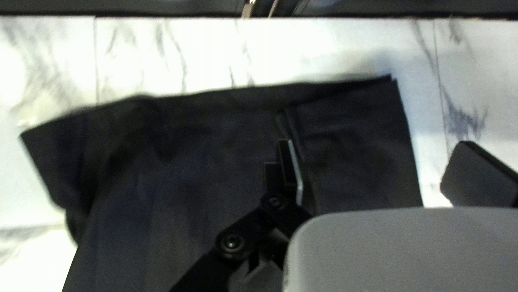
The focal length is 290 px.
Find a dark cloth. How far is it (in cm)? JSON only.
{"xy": [148, 161], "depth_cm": 21.1}
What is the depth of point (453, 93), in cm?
27.3
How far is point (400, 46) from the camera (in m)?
0.267
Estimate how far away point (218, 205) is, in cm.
21.9
